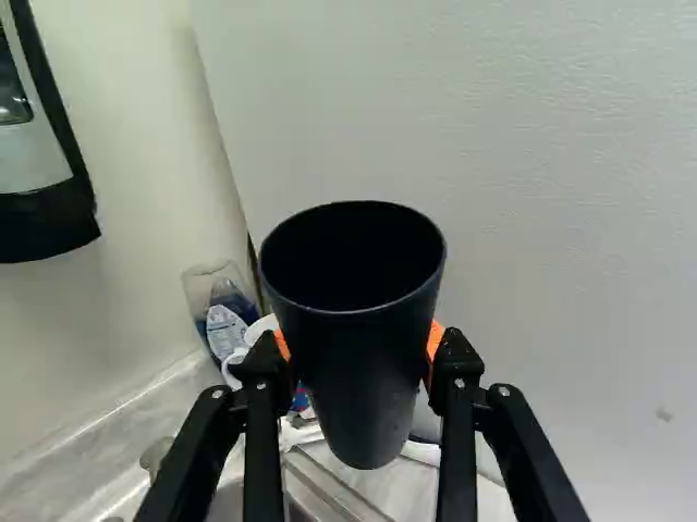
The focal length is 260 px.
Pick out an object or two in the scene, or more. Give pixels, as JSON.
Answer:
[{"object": "black cup", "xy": [359, 381]}]

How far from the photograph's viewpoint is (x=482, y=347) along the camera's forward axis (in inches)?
9.77

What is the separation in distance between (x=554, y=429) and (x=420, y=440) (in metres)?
0.159

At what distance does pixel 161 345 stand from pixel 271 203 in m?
0.274

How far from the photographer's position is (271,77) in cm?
27.9

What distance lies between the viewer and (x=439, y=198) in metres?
0.221

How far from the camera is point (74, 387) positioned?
1.055 ft

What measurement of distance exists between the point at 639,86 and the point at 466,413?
0.193 m

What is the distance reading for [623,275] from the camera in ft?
0.549

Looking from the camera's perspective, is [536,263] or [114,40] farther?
[114,40]

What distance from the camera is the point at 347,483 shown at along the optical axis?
31.1cm

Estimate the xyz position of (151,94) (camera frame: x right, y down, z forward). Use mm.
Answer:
(-264, -228, 325)

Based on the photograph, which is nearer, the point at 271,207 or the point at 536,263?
the point at 536,263

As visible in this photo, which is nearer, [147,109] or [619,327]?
[619,327]

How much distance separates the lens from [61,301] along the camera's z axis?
302mm

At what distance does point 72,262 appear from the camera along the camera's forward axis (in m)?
0.303

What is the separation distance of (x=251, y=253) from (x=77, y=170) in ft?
0.812

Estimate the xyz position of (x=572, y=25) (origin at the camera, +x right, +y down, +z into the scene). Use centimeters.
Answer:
(12.0, -13.9, 13.9)
